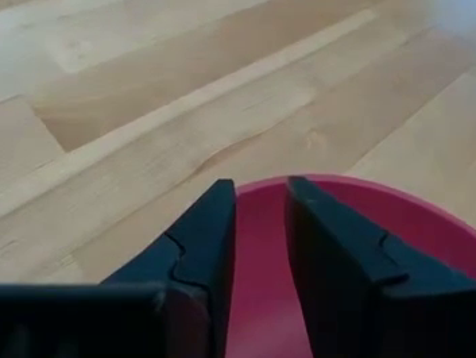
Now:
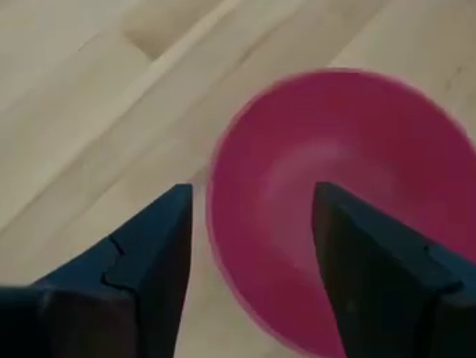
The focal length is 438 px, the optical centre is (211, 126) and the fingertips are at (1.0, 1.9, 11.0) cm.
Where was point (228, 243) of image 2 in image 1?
out of view
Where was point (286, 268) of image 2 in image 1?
out of view
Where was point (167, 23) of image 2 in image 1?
[101, 110]
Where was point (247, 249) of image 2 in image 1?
out of view
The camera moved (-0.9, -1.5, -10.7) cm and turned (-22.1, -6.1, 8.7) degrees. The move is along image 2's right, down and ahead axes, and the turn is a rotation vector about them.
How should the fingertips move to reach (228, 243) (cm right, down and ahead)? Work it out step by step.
Same point in image 1: out of view, so can't triangulate
Estimated depth: about 23.6 cm
Right of the camera = (x - centre x) * depth / focal length = (228 - 211) * 23.6 / 438 = 0.9 cm
Down from the camera = (y - centre y) * depth / focal length = (243 - 126) * 23.6 / 438 = 6.3 cm
Offset = (right, down, depth) - fingertips = (0.9, 6.3, 23.6) - (1.0, 1.9, 11.0) = (-0.1, 4.4, 12.6) cm
Is that point where the fingertips would close? no
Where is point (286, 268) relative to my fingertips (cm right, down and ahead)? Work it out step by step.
Same point in image 1: out of view, so can't triangulate
Estimated depth: about 26.8 cm
Right of the camera = (x - centre x) * depth / focal length = (286 - 211) * 26.8 / 438 = 4.6 cm
Down from the camera = (y - centre y) * depth / focal length = (268 - 126) * 26.8 / 438 = 8.7 cm
Offset = (right, down, depth) - fingertips = (4.6, 8.7, 26.8) - (1.0, 1.9, 11.0) = (3.6, 6.8, 15.8) cm
Is that point where the fingertips would close? no
